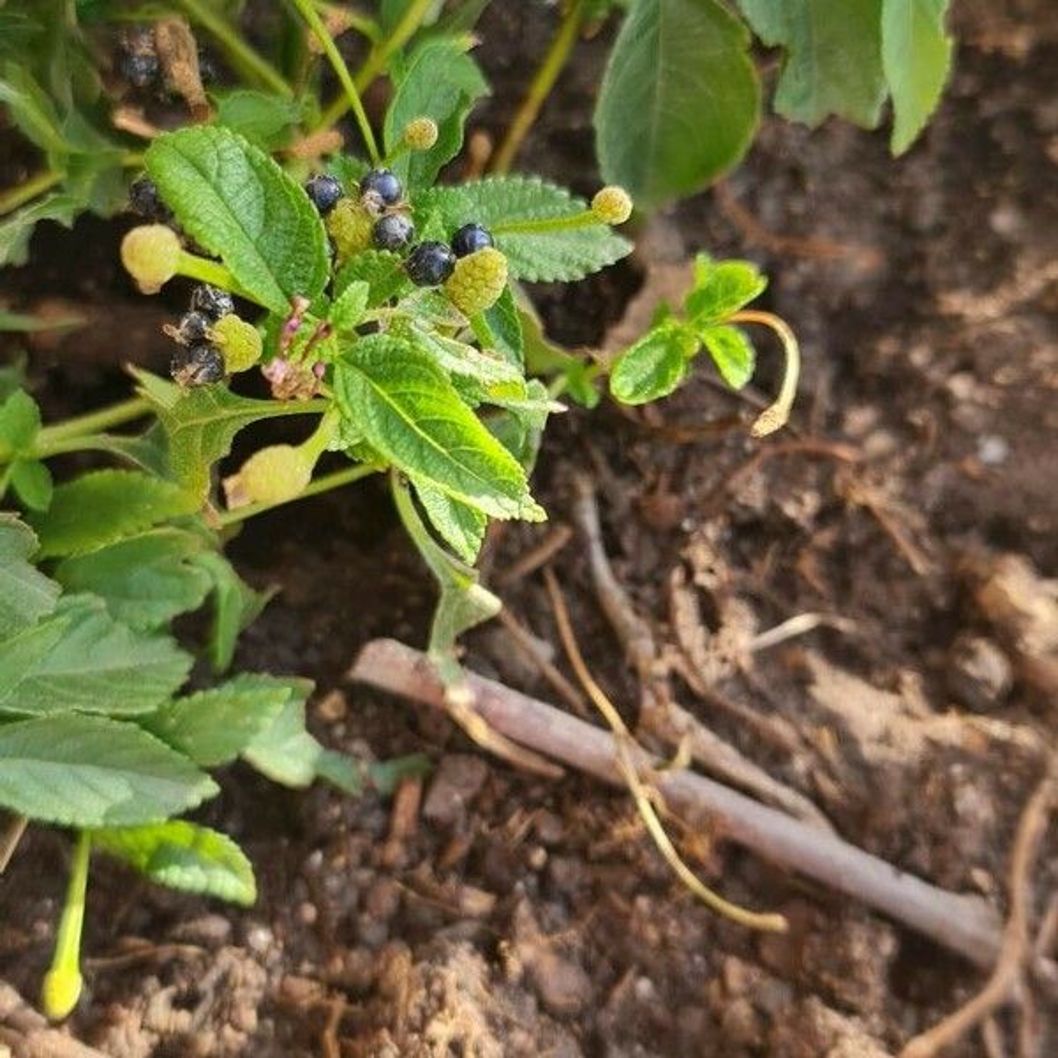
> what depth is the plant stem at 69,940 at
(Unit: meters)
Depth: 0.28 m.
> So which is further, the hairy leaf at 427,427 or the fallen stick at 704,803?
The fallen stick is more distant.
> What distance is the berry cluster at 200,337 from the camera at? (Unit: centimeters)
Close to 23 cm.
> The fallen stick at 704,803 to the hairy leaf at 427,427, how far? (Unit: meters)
approx 0.12 m
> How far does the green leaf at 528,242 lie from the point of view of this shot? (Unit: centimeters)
The camera is 26 cm from the green leaf at 528,242.
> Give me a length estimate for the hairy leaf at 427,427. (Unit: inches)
It's 1 in long.
